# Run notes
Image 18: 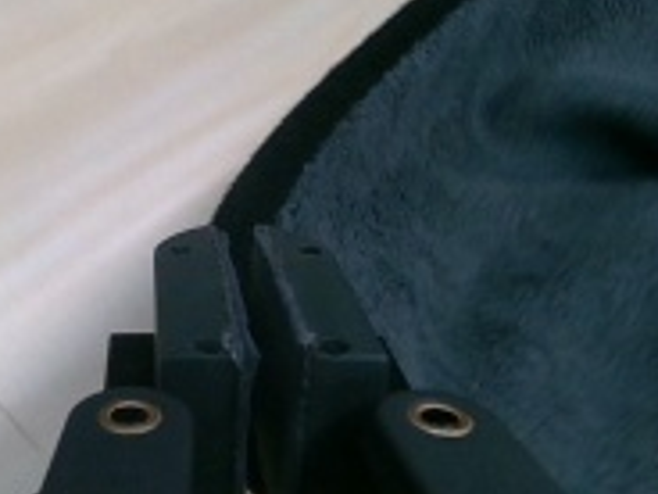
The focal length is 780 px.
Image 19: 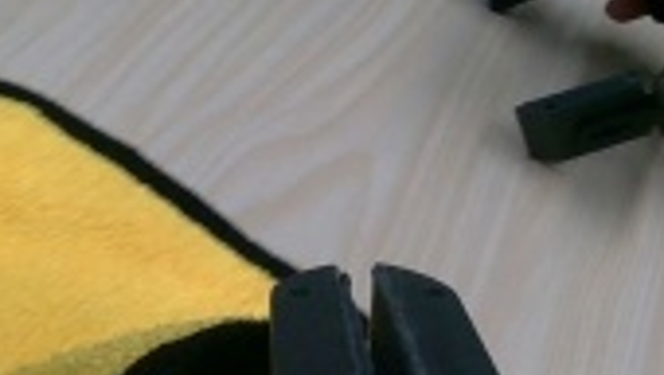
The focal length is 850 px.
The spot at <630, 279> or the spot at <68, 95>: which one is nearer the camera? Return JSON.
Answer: {"value": "spot at <68, 95>"}
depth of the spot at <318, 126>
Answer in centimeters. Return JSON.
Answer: {"value_cm": 27.5}
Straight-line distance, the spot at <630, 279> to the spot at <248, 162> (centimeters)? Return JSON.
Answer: {"value_cm": 13.0}
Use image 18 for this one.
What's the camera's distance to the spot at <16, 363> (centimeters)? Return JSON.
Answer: {"value_cm": 20.3}
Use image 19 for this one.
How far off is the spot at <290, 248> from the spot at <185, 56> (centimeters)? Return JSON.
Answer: {"value_cm": 8.2}
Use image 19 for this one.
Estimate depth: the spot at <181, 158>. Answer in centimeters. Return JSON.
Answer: {"value_cm": 24.1}
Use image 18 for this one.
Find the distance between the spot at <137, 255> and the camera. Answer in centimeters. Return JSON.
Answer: {"value_cm": 23.7}
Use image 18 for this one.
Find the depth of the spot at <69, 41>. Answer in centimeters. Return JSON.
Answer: {"value_cm": 29.2}
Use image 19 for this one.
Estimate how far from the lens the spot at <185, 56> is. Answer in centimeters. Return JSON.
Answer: {"value_cm": 27.5}
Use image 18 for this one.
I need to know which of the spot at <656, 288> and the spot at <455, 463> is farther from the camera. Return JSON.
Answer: {"value": "spot at <656, 288>"}
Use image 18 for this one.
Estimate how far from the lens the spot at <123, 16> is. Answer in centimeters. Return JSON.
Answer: {"value_cm": 31.0}
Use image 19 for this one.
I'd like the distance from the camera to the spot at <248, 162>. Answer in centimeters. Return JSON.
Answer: {"value_cm": 25.0}
